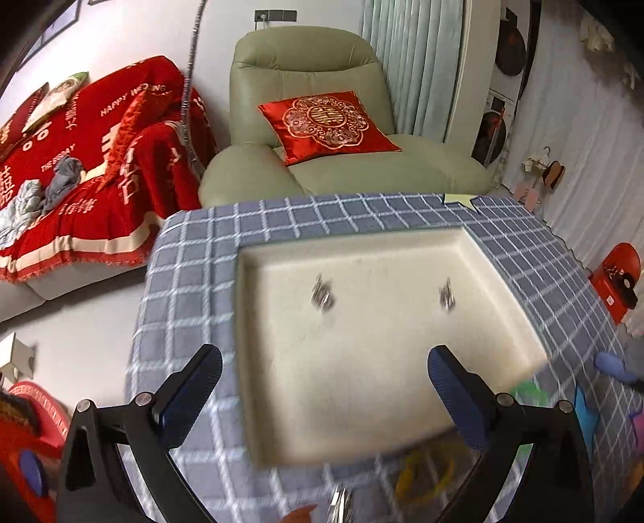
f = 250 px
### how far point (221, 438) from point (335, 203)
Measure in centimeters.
33.8cm

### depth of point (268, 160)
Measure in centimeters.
65.8cm

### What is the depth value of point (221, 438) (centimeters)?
15.2cm

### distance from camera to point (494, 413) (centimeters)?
5.6cm

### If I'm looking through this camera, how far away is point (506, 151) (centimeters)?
161.4cm

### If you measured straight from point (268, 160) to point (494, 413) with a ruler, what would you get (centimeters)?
74.3cm

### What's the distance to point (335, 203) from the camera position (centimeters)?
37.2cm

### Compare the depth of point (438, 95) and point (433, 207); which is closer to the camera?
Point (433, 207)

